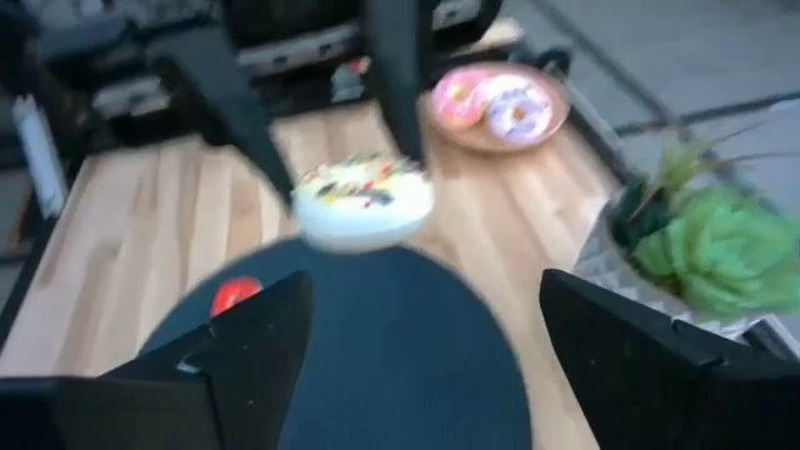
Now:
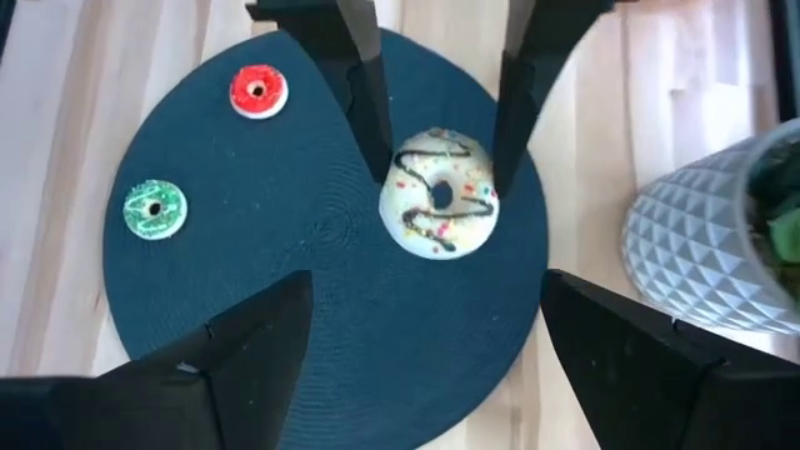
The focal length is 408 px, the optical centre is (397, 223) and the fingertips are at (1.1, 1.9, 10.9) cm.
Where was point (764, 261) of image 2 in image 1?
[654, 283]
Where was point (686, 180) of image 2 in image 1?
[584, 255]
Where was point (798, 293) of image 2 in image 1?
[688, 300]
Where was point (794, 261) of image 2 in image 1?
[666, 274]
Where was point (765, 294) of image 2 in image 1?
[669, 306]
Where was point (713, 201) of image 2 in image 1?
[601, 258]
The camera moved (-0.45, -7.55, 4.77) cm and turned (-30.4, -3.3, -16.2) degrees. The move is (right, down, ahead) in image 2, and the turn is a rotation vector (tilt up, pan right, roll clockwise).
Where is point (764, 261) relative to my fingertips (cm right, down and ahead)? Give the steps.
Same point in image 1: (654, 283)
Lens distortion: small
Corrected for the turn = (654, 283) rotated by (30.4, 3.3, 16.2) degrees = (696, 140)
Parallax in y = 140 − 261 = -121 px
Pixels from centre = 140 − 223 = -83 px
Depth = (focal length × move down − pixels from centre × move ahead) ÷ parallax = (408 × (-7.55) − (-83) × 4.77) ÷ (-121) = (-3080.4 − (-395.91)) ÷ (-121) = -2684.49 ÷ (-121) = 22.2 cm
Right of the camera ≈ 20.3 cm
Down from the camera ≈ 2.1 cm
From the fingertips = (right, down, depth) − fingertips = (20.3, 2.1, 22.2) − (1.1, 1.9, 10.9) = (19.2, 0.2, 11.3) cm
If I closed now, would that point be between the fingertips? no
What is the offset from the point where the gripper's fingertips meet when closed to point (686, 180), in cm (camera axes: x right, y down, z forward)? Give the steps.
Same point in image 1: (584, 255)
Lens distortion: small
Corrected for the turn = (584, 255) rotated by (30.4, 3.3, 16.2) degrees = (642, 90)
Parallax in y = 90 − 180 = -90 px
Pixels from centre = 90 − 223 = -133 px
Depth = (focal length × move down − pixels from centre × move ahead) ÷ parallax = (408 × (-7.55) − (-133) × 4.77) ÷ (-90) = (-3080.4 − (-634.41)) ÷ (-90) = -2445.99 ÷ (-90) = 27.2 cm
Right of the camera ≈ 19.6 cm
Down from the camera ≈ -2.9 cm
From the fingertips = (right, down, depth) − fingertips = (19.6, -2.9, 27.2) − (1.1, 1.9, 10.9) = (18.5, -4.8, 16.3) cm
If I closed now, would that point be between the fingertips? no
